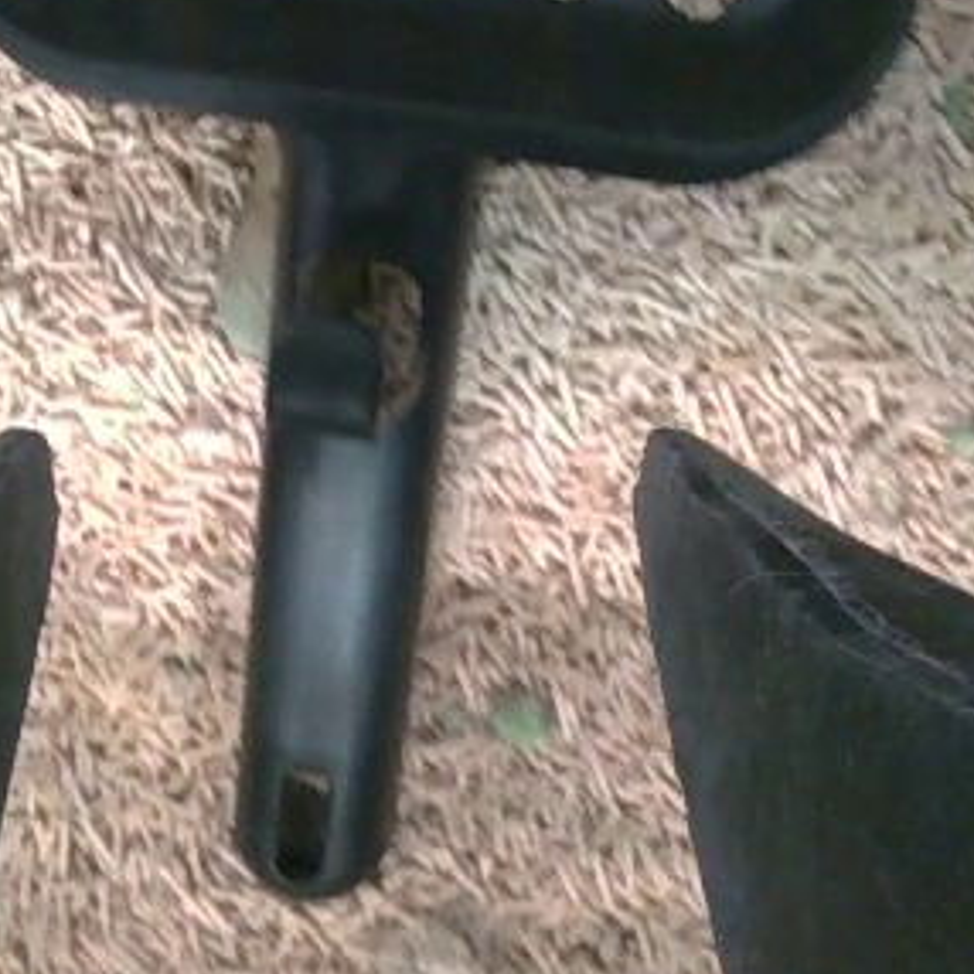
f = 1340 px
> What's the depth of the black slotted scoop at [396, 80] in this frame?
143 mm.
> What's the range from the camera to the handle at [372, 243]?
150 mm.
